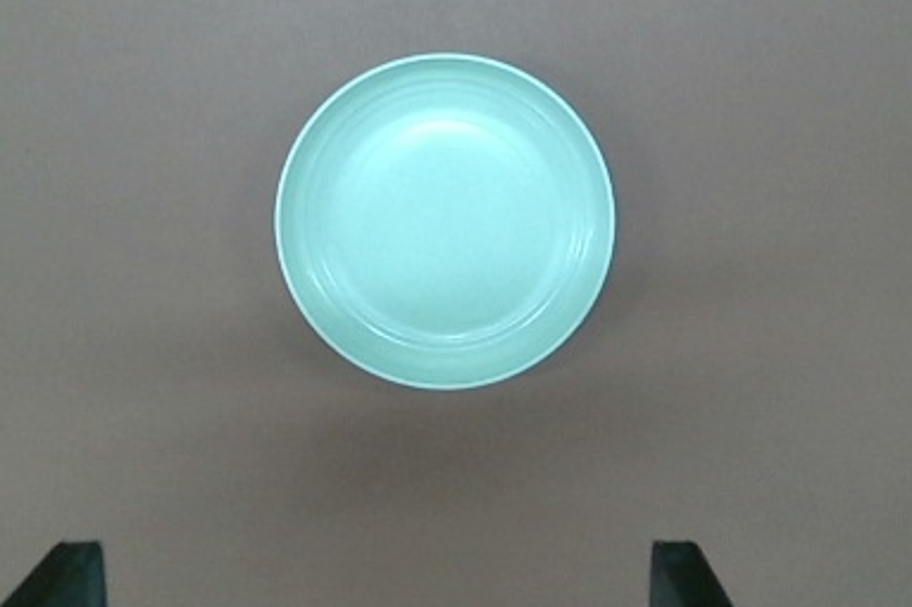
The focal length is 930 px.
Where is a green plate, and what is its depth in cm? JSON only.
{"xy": [444, 191], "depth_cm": 55.3}
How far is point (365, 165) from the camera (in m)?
0.551
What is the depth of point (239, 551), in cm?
58.4
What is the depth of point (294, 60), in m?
0.551
